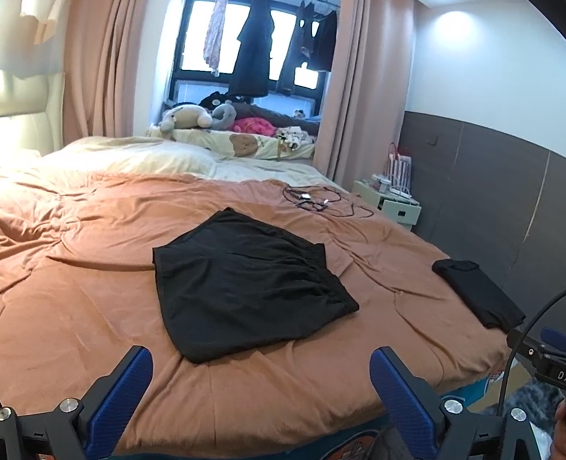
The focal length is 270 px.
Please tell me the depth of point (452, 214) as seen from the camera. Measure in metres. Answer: 1.623 m.
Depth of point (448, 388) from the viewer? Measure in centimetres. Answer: 37.4 cm.
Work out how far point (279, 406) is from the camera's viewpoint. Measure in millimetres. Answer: 268 mm.
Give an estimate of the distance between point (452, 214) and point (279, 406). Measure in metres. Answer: 1.839 m.
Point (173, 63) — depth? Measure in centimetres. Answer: 201.1 cm.
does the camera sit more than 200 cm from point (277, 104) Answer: Yes.
